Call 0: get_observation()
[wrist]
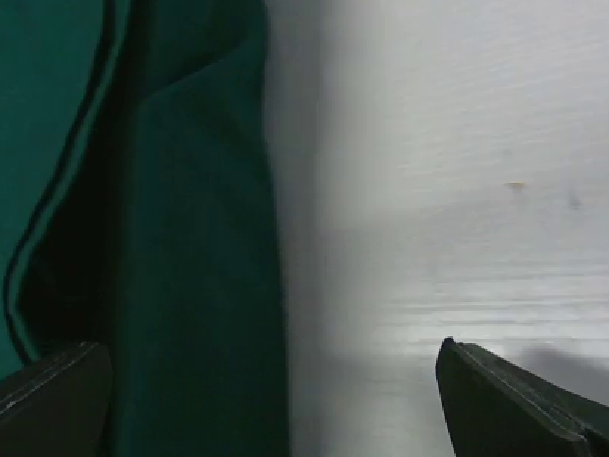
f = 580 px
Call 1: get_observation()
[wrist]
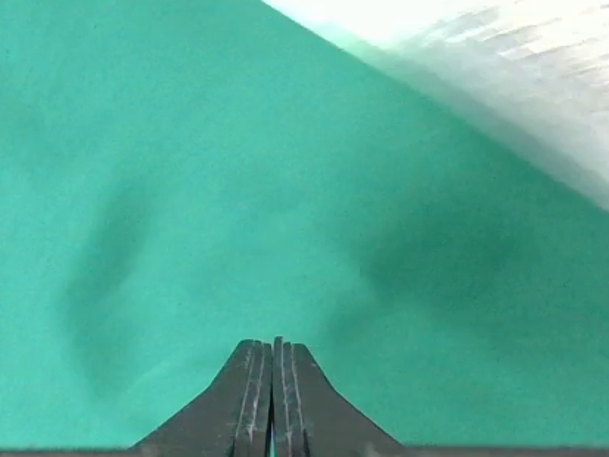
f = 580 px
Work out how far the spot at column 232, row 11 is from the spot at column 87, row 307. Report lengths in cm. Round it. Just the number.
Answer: 12
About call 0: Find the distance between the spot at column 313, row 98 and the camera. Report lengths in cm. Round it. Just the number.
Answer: 23
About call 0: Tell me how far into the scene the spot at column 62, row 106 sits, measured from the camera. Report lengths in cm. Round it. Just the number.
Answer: 19
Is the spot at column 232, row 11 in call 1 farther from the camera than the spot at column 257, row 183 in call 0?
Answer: No.
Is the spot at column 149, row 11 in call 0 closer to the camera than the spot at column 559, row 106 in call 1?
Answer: No.
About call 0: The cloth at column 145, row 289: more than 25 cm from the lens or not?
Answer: No.
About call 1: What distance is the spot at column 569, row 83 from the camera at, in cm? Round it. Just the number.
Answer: 16
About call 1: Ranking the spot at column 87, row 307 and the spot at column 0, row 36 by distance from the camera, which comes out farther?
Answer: spot at column 87, row 307
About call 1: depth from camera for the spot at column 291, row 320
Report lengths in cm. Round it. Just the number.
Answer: 20
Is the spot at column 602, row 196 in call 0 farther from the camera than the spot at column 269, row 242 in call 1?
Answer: No.
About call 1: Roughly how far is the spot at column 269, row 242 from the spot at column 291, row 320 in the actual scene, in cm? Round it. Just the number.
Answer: 3
